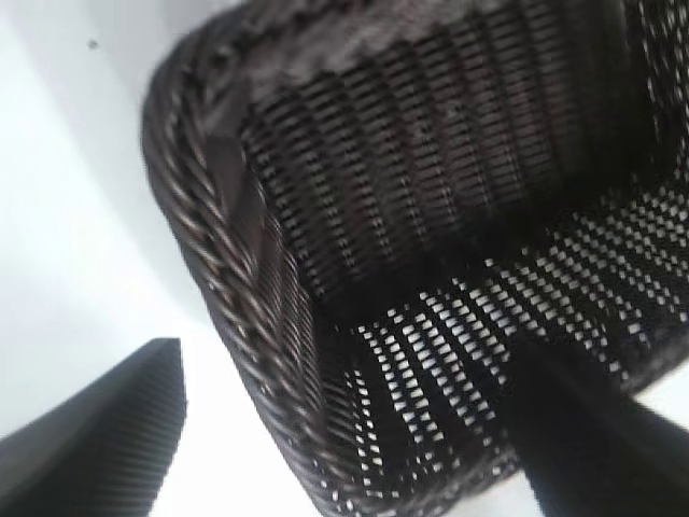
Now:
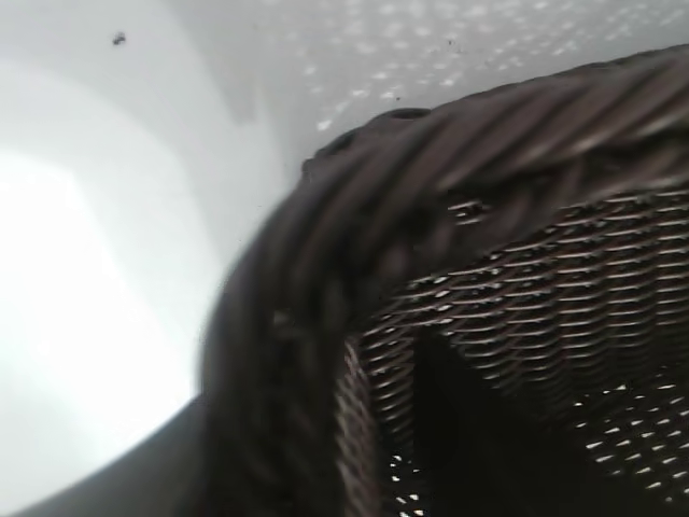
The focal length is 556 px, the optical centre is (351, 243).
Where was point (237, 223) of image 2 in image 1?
hidden
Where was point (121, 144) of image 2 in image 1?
[109, 116]
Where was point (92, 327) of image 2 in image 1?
[106, 250]
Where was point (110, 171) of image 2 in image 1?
[104, 135]
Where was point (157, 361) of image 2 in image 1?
[155, 272]
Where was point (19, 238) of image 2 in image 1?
[50, 189]
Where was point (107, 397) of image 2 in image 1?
[123, 304]
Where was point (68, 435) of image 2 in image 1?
[99, 337]
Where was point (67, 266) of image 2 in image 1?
[84, 206]
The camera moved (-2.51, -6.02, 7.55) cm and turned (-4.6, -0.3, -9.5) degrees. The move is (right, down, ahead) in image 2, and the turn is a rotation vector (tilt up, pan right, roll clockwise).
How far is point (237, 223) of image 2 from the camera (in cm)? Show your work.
Match in image 1: hidden, so can't triangulate
Depth by eye ≈ 16.7 cm
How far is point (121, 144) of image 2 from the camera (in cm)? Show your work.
Match in image 1: (109, 116)
Lens distortion: small
Without the rotation = (109, 116) rotated by (4.6, 0.3, 9.5) degrees = (135, 29)
Shift in y = 29 − 144 = -115 px
Pixels from centre = 29 − 243 = -214 px
Depth = (focal length × move down − pixels from centre × move ahead) / shift = (556 × (-6.02) − (-214) × 7.55) / (-115) = (-3347.12 − (-1615.7)) / (-115) = -1731.42 / (-115) = 15.1 cm
